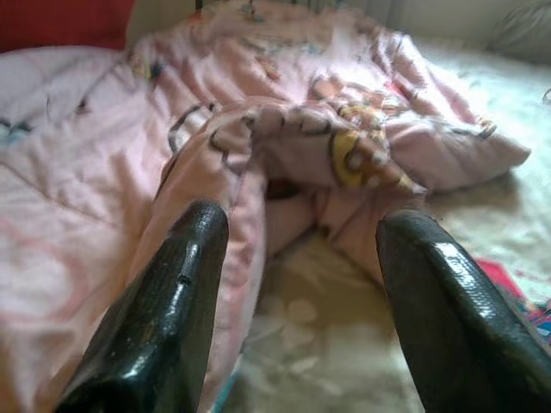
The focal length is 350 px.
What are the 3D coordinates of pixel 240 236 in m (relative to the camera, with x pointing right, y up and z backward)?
(-0.027, -0.020, -0.238)

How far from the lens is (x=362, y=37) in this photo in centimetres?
100.3

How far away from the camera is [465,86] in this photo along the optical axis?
899 millimetres

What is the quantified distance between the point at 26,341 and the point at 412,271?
0.772 ft

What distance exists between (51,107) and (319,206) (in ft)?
1.09

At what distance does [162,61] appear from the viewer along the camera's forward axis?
636mm

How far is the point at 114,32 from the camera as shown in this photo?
65.9cm

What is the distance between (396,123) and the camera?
1.385 ft

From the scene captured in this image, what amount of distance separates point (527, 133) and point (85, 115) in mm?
775

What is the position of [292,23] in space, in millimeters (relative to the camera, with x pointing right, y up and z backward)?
(37, 550, -1033)

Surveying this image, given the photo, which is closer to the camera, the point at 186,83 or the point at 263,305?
the point at 263,305

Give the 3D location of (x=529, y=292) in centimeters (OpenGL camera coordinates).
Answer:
(23.3, -8.0, -32.3)

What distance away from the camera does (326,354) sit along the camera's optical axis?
258 millimetres

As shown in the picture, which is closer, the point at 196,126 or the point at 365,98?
the point at 196,126

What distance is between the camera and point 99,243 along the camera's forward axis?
29.3 centimetres

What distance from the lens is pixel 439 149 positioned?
41.5 cm

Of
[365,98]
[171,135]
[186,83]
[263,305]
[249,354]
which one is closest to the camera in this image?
[249,354]

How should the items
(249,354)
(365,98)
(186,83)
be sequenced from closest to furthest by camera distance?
(249,354)
(186,83)
(365,98)

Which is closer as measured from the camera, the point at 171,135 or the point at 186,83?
the point at 171,135

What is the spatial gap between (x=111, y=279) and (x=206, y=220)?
21.1 cm

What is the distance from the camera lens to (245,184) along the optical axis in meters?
0.26

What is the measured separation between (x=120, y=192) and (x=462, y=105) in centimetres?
64.6

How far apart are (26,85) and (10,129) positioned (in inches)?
3.90
